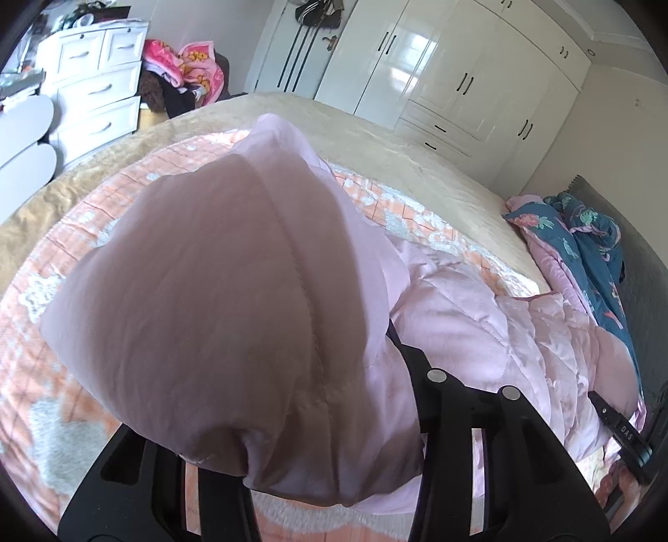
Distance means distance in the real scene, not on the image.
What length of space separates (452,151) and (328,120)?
175.9cm

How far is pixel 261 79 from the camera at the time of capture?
7.829ft

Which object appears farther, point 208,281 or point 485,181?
point 485,181

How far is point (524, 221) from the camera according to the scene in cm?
95.6

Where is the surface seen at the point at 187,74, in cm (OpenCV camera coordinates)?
(-99.8, -130.9, 117.4)

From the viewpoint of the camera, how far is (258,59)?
2.193 meters

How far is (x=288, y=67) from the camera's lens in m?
2.241

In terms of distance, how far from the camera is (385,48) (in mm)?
1618

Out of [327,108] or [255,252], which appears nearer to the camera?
[255,252]

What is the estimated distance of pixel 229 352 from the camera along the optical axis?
0.063m

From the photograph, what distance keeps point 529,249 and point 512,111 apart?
1.819 meters

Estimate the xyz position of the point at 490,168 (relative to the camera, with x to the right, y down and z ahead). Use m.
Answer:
(1.614, -1.003, 2.163)

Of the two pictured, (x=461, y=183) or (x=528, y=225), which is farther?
(x=461, y=183)

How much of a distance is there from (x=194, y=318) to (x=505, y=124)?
2.831 meters

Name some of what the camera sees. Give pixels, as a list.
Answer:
- large pale pink quilted jacket [479,333]

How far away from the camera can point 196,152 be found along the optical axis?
40.3 centimetres

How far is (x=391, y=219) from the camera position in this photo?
48.8 cm

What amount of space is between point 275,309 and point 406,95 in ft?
8.154
